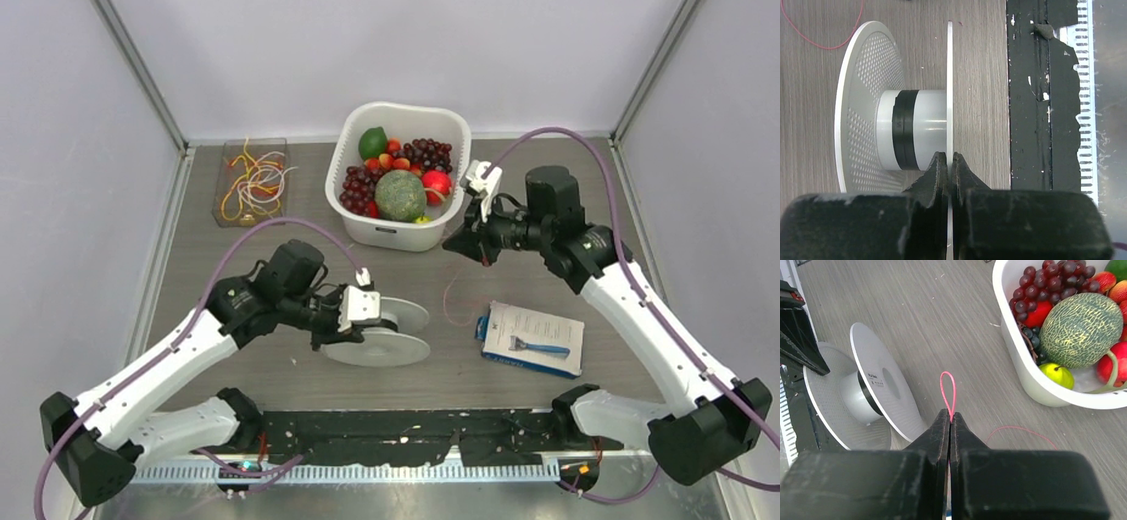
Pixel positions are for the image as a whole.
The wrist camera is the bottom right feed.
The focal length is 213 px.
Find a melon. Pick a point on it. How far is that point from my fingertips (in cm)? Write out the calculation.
Where the fingertips would meet: pixel (950, 415), depth: about 14.9 cm
Melon: pixel (1086, 327), depth: about 30.1 cm
Forward = object depth - fingertip depth = 30.1 - 14.9 = 15.2 cm
Right of the fingertips: about 19.2 cm
Down from the fingertips: about -10.7 cm
Distance = sqrt(forward^2 + right^2 + down^2) = sqrt(15.2^2 + 19.2^2 + (-10.7)^2) = 26.7 cm
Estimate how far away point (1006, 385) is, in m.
0.413
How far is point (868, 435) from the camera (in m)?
0.307
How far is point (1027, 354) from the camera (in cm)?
27.7
